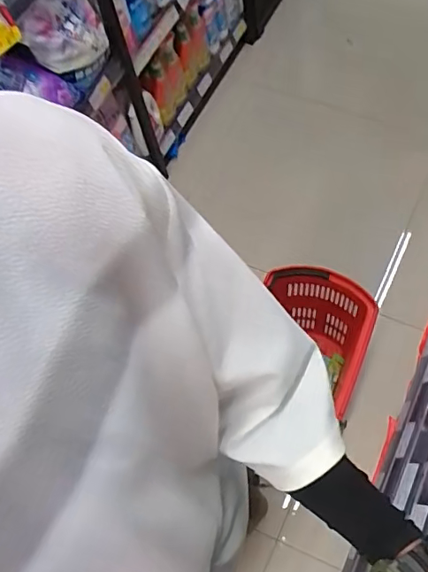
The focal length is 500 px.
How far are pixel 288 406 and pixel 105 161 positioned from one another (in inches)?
9.94

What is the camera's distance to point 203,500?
0.462 m

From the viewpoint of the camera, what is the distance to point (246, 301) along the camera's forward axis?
398mm

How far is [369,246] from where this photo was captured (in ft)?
7.534

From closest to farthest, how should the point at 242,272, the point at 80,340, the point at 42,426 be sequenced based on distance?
the point at 42,426 → the point at 80,340 → the point at 242,272

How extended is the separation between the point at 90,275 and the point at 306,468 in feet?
0.815

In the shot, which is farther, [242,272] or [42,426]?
[242,272]

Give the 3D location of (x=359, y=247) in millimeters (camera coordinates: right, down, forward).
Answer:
(685, -161, 2337)

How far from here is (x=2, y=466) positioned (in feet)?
0.739

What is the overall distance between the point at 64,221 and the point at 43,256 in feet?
0.064

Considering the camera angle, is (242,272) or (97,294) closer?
(97,294)

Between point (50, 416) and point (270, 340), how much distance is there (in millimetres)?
203

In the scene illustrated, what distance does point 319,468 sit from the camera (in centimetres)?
40.3

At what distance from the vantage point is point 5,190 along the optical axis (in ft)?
0.797

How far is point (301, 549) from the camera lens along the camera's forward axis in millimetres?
1304

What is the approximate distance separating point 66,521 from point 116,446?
48 millimetres

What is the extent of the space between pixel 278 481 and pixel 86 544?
19.8 cm

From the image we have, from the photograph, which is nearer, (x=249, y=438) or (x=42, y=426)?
(x=42, y=426)

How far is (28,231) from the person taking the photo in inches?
9.76

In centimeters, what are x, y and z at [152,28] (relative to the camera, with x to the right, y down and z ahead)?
(-17.1, -75.8, 171.7)

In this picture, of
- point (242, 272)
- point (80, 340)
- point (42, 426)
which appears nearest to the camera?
point (42, 426)

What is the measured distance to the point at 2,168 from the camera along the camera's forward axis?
0.802 feet

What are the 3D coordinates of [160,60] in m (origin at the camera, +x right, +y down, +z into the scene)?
(-0.158, -0.708, 1.816)
